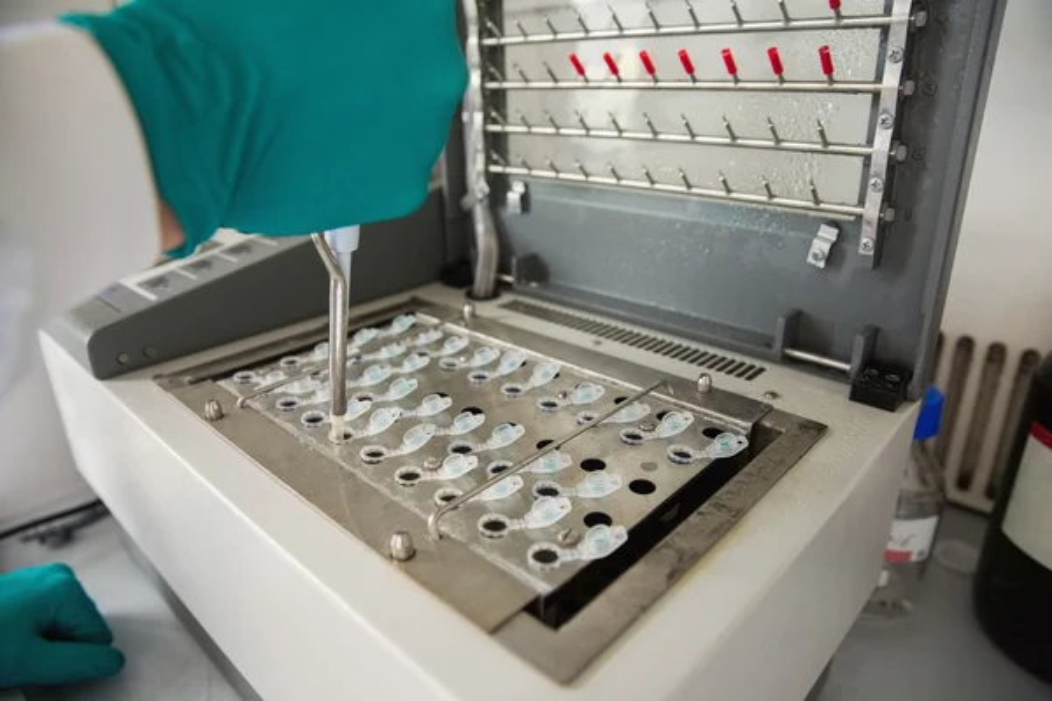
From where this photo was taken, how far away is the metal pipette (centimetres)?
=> about 32.8 cm
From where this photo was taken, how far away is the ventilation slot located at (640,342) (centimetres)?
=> about 43.6 cm
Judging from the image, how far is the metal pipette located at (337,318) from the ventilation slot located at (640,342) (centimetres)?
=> about 16.3 cm
